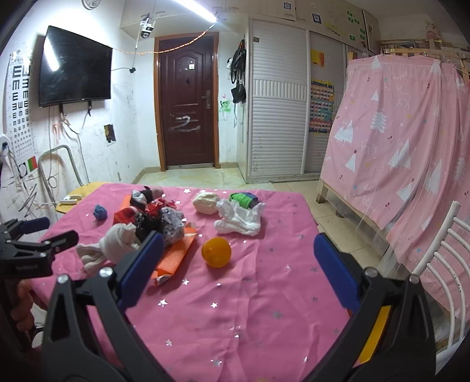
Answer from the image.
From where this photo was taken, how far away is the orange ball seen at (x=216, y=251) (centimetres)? 22.4 cm
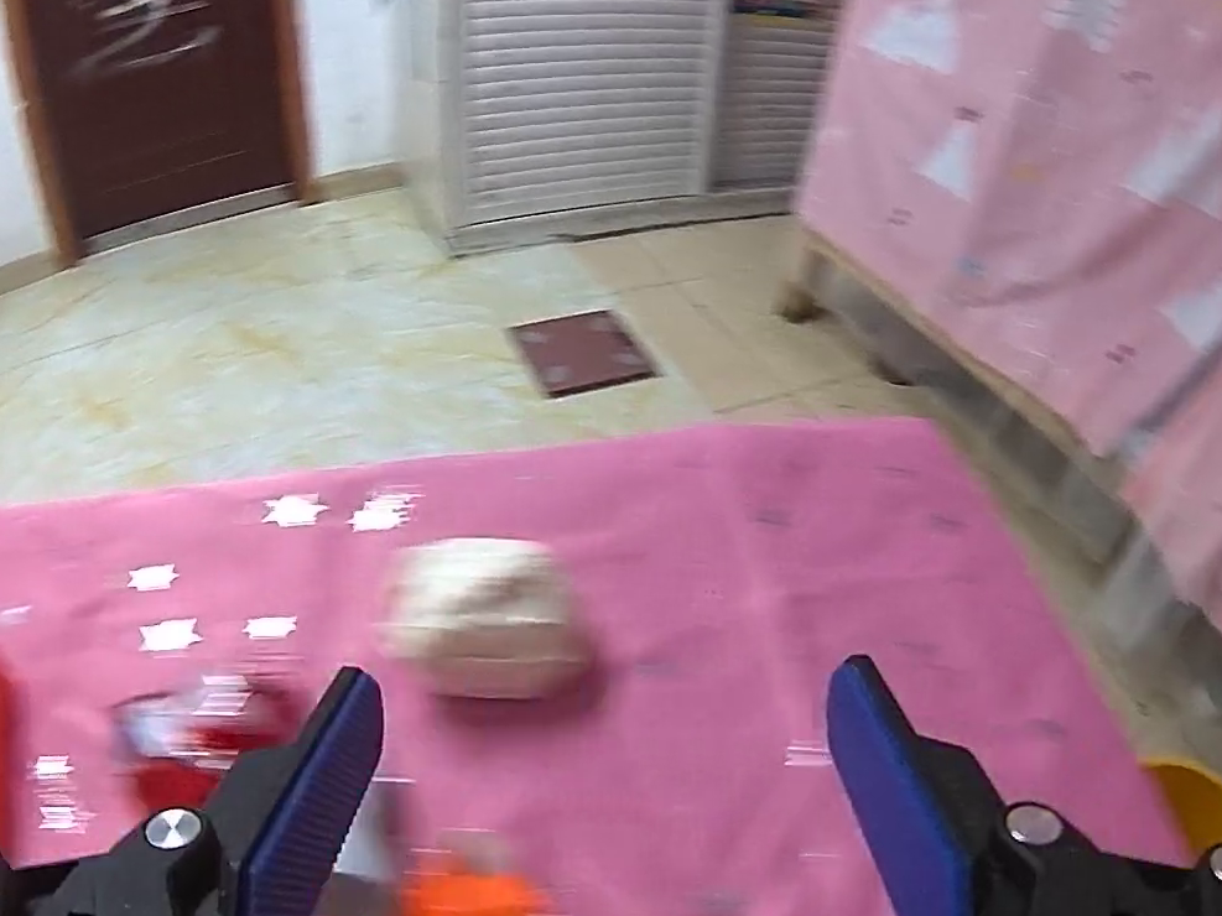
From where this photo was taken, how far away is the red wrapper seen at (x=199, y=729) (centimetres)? 17.0 cm
